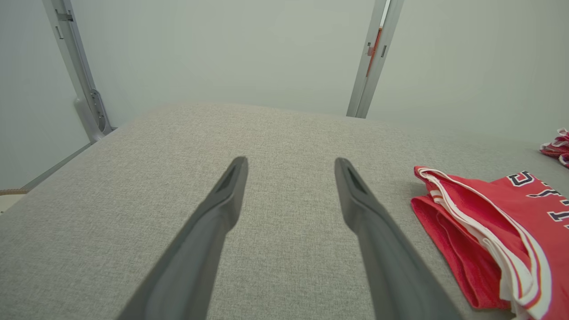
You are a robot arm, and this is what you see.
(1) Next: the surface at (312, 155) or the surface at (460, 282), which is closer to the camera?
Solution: the surface at (460, 282)
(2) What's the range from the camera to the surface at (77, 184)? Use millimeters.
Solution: around 255 millimeters
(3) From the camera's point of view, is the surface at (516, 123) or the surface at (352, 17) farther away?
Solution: the surface at (516, 123)
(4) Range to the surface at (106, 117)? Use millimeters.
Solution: around 870 millimeters
